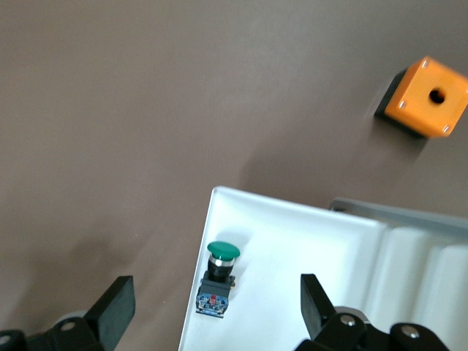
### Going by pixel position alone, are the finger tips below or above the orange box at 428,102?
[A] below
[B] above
[A]

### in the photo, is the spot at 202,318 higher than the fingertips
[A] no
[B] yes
[A]

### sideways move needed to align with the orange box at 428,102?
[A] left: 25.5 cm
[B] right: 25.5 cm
[B]

